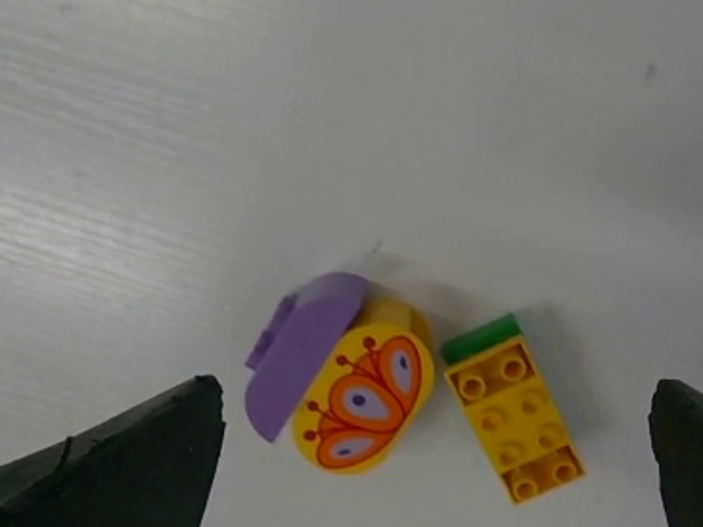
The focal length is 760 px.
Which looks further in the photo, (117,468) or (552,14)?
(552,14)

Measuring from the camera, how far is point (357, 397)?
0.27 m

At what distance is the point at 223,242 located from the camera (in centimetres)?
29.4

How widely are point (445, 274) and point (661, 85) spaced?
0.350 feet

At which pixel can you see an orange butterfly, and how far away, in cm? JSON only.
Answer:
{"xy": [364, 405], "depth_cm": 27.3}

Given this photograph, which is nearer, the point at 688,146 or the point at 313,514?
the point at 688,146

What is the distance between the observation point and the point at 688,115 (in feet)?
0.87

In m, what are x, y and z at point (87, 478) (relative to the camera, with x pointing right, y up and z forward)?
(-0.034, -0.028, 0.102)

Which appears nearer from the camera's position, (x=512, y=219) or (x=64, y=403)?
(x=512, y=219)

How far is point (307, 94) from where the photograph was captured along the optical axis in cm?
27.7

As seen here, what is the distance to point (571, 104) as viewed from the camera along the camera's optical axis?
0.884 feet

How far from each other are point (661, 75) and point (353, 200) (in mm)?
122

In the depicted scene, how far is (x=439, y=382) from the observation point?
30.1 cm

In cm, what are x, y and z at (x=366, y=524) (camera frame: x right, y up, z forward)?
(0.7, -11.2, 32.1)

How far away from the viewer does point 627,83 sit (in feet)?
0.87

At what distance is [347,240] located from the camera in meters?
0.29

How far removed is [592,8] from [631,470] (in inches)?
7.37
